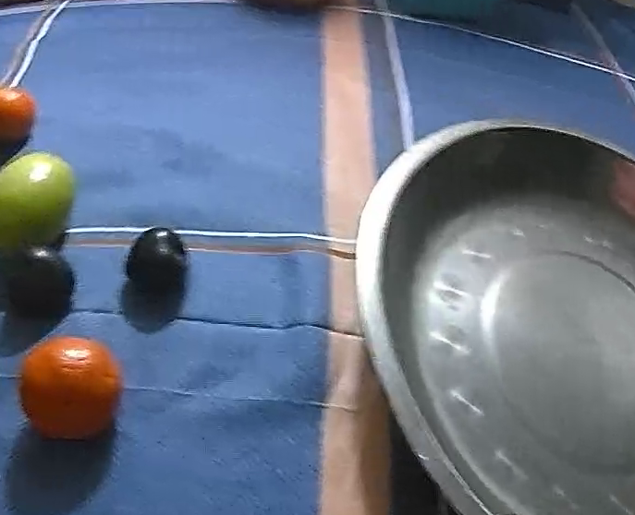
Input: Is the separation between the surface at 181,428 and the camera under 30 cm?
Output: yes
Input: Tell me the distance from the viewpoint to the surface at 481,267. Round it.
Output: About 26 cm from the camera.
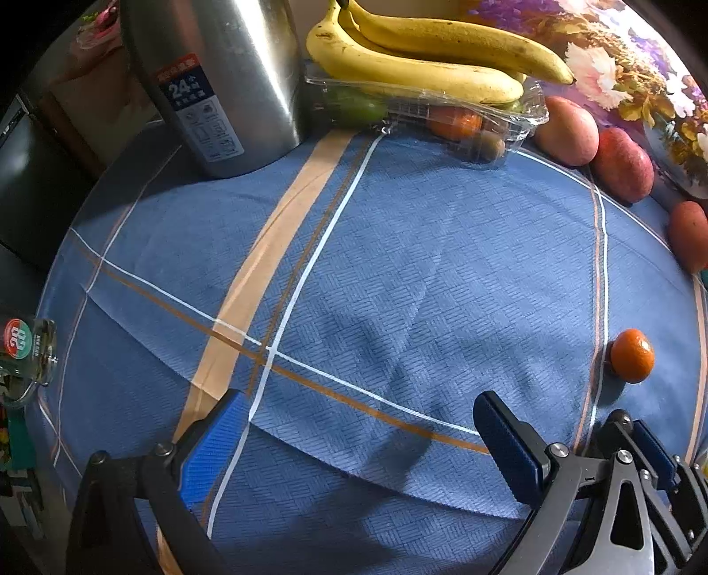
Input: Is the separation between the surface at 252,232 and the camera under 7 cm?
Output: no
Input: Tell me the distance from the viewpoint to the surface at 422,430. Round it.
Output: About 12 cm from the camera.
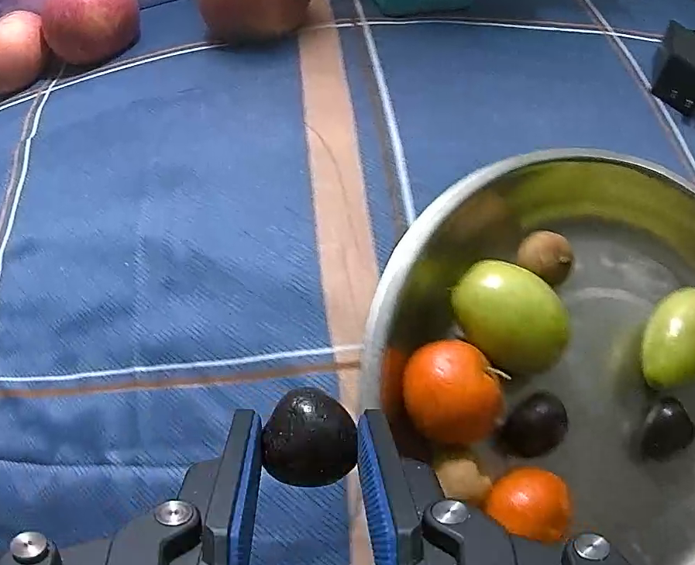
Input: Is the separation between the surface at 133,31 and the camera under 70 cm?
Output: yes
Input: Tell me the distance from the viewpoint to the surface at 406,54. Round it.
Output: About 28 cm from the camera.
